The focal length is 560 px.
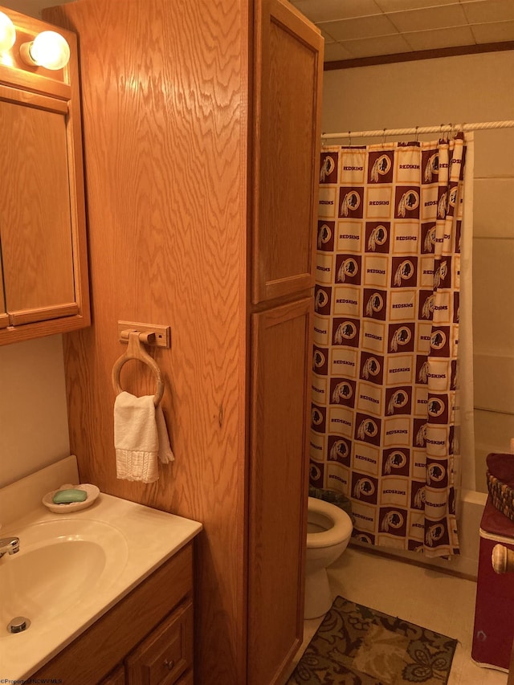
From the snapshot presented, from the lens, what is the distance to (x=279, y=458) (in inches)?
64.7

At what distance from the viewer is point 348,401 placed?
2.61 meters

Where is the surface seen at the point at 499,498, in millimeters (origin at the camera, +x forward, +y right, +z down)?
(2014, 875, 563)

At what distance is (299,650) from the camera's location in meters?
2.09

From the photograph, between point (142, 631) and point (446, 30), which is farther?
point (446, 30)

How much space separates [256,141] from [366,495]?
6.10 ft

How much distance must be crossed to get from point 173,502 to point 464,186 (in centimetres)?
166

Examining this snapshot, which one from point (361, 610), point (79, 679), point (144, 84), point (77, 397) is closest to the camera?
point (79, 679)

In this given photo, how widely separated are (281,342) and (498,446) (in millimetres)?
1971

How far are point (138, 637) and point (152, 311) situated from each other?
0.80 m

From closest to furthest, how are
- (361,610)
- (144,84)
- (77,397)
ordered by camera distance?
(144,84) < (77,397) < (361,610)

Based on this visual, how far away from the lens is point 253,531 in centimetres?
152

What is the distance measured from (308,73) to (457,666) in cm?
207

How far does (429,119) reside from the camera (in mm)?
2902

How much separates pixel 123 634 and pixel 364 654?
1.18 meters

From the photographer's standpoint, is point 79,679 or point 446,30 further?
point 446,30

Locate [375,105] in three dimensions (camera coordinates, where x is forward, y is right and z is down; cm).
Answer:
(300, 64, -127)

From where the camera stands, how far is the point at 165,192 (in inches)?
55.6

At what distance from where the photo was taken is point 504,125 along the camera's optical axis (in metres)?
2.16

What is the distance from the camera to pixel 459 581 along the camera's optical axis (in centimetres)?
250

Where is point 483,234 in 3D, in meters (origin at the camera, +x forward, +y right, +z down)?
(2.88, 1.17, -0.56)

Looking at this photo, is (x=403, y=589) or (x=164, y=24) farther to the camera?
(x=403, y=589)

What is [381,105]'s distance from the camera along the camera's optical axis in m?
2.98
